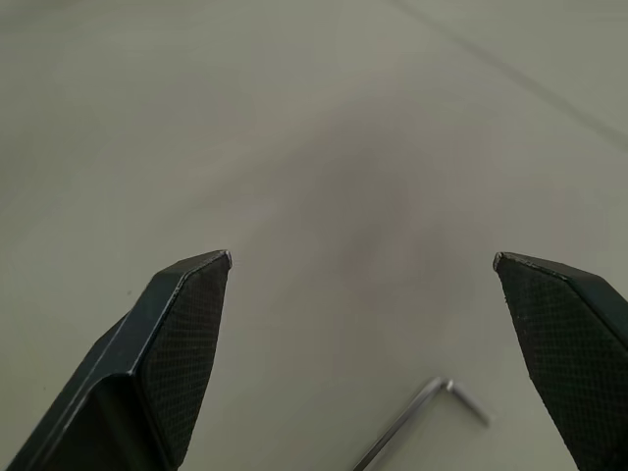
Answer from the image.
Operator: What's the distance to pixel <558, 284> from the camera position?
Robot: Around 75 millimetres
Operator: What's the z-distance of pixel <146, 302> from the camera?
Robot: Around 68 millimetres
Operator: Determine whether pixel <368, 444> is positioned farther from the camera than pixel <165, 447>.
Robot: Yes
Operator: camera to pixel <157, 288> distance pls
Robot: Around 71 millimetres
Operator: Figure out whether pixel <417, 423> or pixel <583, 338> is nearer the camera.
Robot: Pixel <583, 338>
